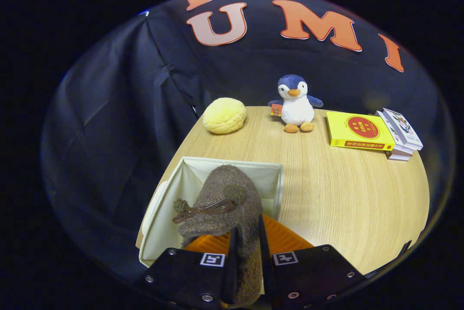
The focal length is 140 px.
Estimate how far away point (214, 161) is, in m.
0.24
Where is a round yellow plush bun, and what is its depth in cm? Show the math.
Pixel: (224, 116)
Edge pixels: (201, 116), (246, 116)
Apparent size = 246 - 201 = 45 px
True size ≈ 16.3 cm
Depth = focal length · true size / apparent size = 140 · 16.3 / 45 = 50.7 cm
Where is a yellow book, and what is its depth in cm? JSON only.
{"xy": [358, 130], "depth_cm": 37.7}
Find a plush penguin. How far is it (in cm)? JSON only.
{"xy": [294, 103], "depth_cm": 42.5}
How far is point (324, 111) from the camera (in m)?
0.54
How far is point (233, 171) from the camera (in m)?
0.18
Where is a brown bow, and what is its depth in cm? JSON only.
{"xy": [203, 210], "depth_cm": 12.8}
